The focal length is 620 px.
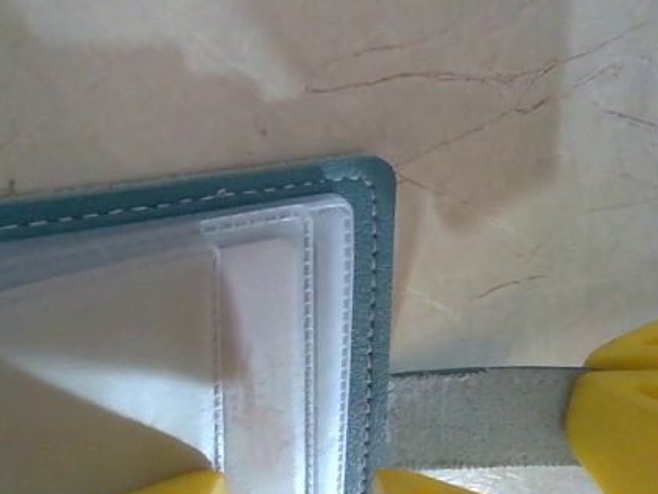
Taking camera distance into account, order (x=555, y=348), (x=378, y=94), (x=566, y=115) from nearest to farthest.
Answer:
1. (x=378, y=94)
2. (x=566, y=115)
3. (x=555, y=348)

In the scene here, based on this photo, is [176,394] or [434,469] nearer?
[176,394]

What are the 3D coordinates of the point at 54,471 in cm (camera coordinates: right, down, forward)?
(-3.5, 2.9, 7.6)

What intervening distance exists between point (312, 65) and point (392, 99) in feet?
0.049

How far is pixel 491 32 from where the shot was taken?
0.100 m

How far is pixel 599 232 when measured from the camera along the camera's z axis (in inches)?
5.26

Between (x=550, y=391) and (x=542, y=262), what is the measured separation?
0.086 feet

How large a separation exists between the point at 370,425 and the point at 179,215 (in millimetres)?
52

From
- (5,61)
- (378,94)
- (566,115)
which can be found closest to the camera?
(5,61)

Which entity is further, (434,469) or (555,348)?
(555,348)

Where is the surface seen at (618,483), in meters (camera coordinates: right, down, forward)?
(0.049, 0.040, 0.105)

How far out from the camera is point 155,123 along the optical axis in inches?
3.05

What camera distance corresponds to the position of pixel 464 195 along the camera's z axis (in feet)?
0.360

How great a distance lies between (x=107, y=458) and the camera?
7.9cm

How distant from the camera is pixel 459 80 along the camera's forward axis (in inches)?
3.96

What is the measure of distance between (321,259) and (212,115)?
0.026 m

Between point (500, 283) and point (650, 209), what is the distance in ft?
0.146

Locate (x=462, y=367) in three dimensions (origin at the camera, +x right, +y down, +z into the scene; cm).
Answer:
(2.7, 2.5, 12.6)

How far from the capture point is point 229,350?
0.279 ft

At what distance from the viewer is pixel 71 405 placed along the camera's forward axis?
0.245 feet

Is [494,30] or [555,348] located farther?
[555,348]

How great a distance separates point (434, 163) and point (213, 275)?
0.044m

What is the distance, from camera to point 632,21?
4.59 inches
